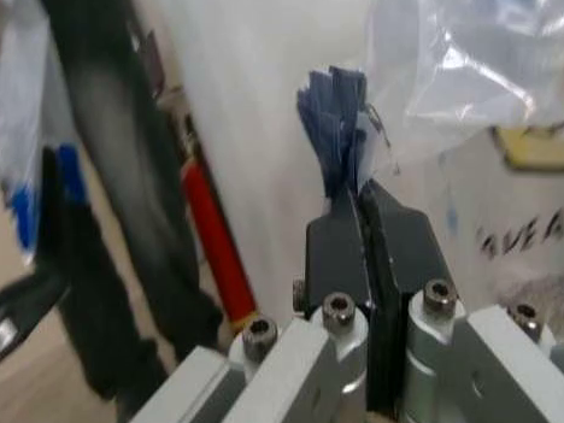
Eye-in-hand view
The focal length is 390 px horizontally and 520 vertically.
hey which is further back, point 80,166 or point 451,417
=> point 80,166
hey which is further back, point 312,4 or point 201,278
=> point 201,278
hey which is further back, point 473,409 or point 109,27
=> point 109,27
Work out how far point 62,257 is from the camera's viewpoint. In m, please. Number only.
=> 0.911
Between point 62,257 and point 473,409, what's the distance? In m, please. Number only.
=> 0.987
